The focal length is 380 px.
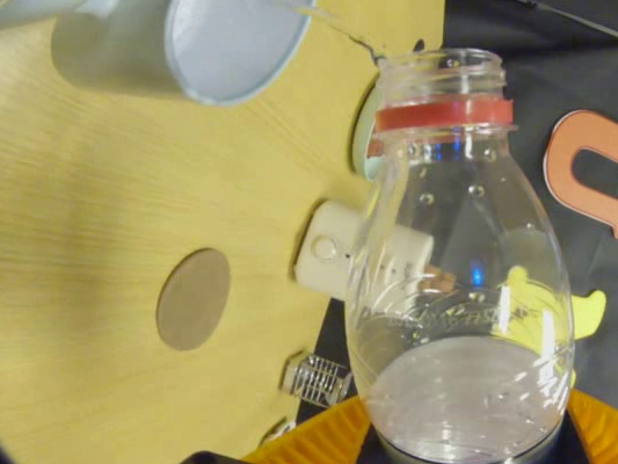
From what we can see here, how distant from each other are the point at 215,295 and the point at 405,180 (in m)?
0.319

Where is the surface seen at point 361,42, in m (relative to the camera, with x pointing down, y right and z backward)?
(-0.302, 0.046, -0.474)

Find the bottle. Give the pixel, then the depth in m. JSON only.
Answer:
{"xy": [460, 296], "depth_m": 0.079}

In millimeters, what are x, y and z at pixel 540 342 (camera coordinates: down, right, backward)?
(32, 53, -75)

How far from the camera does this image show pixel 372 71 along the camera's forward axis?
0.561m

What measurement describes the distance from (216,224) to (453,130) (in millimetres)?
297

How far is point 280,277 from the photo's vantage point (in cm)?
50.1

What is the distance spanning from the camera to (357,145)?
0.589m

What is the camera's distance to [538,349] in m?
0.075

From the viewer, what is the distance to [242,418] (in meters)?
0.483

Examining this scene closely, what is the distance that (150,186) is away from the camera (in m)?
0.264

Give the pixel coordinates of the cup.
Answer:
(188,19)

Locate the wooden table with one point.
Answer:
(55,194)

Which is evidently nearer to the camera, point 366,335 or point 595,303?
point 366,335

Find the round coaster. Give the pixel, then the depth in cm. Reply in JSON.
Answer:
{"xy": [194, 298], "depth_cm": 34.2}

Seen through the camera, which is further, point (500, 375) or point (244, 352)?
point (244, 352)

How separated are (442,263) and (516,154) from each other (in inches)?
33.66

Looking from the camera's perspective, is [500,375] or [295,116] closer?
[500,375]

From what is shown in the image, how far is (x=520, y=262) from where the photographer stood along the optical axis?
7.6 centimetres

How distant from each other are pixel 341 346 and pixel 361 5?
0.756 m

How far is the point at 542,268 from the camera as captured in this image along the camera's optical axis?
0.250 feet
